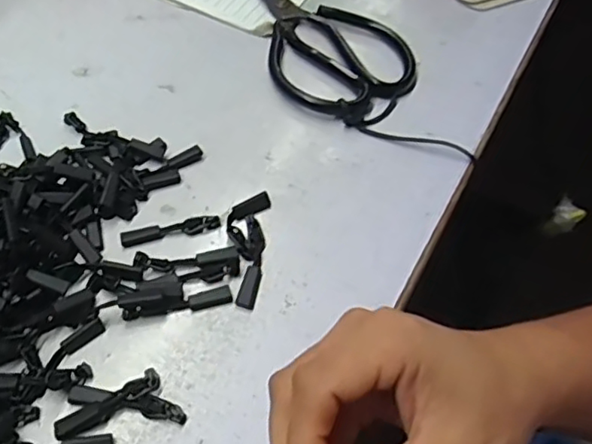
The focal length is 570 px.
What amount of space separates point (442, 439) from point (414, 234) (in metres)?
0.145

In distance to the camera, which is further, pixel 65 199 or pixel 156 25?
pixel 156 25

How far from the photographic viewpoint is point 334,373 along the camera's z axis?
21.7 cm

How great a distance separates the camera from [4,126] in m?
0.362

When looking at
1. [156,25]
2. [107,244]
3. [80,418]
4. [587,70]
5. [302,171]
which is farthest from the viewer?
[587,70]

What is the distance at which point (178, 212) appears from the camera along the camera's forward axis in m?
0.342

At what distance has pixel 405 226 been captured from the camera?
35.2 cm

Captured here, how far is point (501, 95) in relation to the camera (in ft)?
1.362

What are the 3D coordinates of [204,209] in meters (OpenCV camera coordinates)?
(-0.057, -0.008, 0.346)

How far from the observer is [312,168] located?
370mm

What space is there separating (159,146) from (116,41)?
0.121 meters

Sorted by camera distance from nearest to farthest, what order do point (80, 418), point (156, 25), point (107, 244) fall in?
point (80, 418) < point (107, 244) < point (156, 25)

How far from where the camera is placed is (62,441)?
0.267m

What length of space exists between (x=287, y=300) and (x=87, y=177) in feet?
0.458

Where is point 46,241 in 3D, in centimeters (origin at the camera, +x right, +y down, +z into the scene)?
(-13.9, 1.2, 30.4)

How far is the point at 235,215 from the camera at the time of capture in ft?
1.126

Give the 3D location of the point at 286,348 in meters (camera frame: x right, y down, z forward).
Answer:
(-0.007, 0.063, 0.305)

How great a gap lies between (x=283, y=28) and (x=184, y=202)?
0.165m

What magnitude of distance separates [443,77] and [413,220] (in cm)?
12.6

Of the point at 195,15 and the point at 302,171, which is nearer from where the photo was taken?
the point at 302,171

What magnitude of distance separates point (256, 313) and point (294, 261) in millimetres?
38

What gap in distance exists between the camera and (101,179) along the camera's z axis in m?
0.341

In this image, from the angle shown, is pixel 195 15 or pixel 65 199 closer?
pixel 65 199
